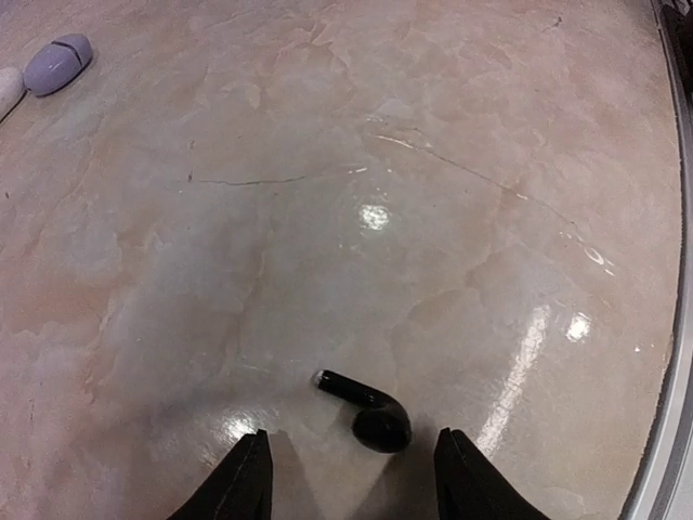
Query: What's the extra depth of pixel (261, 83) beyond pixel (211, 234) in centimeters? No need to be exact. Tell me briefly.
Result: Approximately 4cm.
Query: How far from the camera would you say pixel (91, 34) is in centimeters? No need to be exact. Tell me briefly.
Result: Roughly 21cm from the viewpoint.
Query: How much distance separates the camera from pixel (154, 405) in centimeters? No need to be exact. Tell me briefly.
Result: It's roughly 10cm from the lens.
